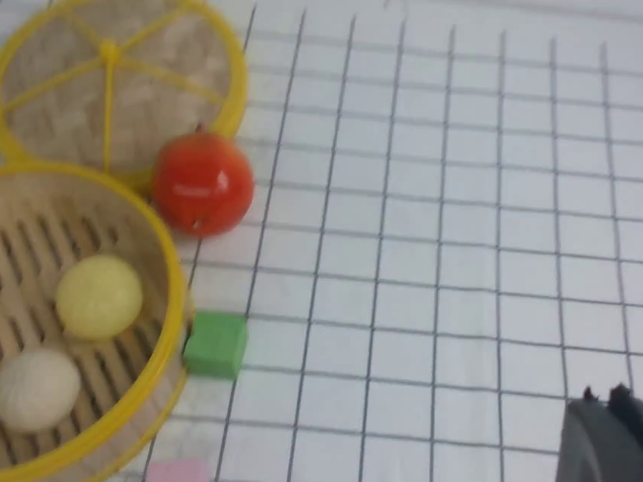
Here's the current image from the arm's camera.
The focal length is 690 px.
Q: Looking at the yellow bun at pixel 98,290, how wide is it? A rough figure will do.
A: 6 cm wide.
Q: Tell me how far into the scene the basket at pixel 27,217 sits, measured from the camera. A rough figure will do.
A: I'd say 53 cm.
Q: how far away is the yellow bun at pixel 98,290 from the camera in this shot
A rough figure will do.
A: I'd estimate 46 cm.
